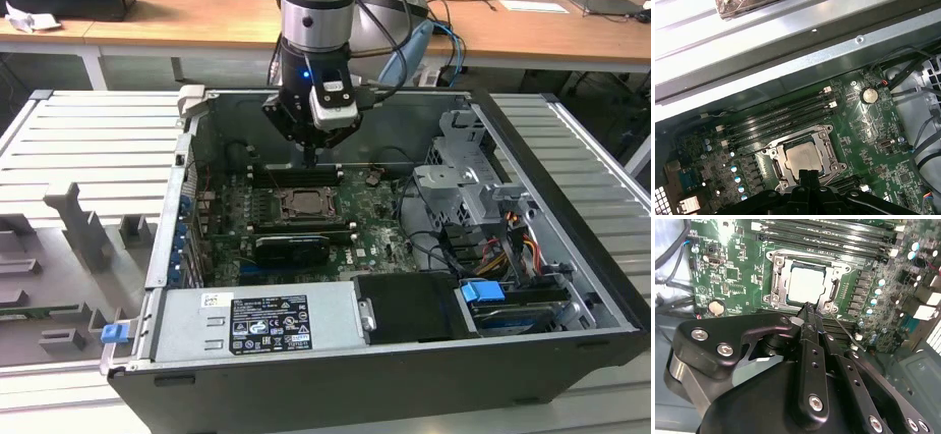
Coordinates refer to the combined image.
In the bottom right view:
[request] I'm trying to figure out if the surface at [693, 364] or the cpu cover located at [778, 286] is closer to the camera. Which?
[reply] The surface at [693, 364]
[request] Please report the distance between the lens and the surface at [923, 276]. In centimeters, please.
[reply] Approx. 21.8cm
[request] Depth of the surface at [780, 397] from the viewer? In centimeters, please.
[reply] Approx. 6.6cm
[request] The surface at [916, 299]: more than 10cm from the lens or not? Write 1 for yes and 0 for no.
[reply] 1
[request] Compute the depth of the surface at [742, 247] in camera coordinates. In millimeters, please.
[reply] Approx. 204mm
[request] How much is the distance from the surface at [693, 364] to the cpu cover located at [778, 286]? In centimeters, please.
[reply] Approx. 16.8cm
